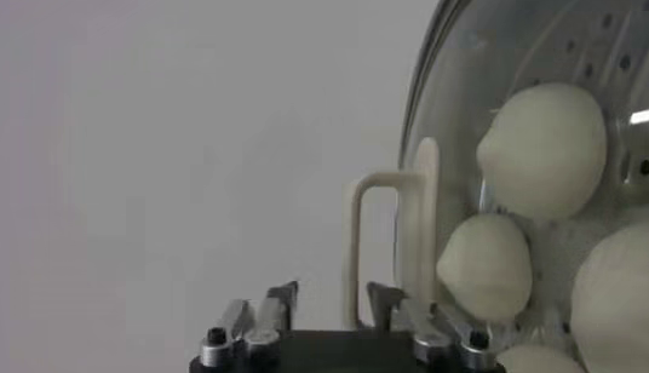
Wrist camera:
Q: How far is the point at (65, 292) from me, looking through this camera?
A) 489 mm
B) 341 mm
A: A) 489 mm
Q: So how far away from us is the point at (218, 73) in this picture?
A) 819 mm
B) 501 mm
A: B) 501 mm
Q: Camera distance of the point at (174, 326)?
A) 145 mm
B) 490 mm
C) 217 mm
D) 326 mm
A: B) 490 mm
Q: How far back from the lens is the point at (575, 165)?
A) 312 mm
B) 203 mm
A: B) 203 mm
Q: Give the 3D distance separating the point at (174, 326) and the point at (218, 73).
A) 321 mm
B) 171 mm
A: A) 321 mm
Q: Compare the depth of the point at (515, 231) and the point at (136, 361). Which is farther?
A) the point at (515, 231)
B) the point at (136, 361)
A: B) the point at (136, 361)
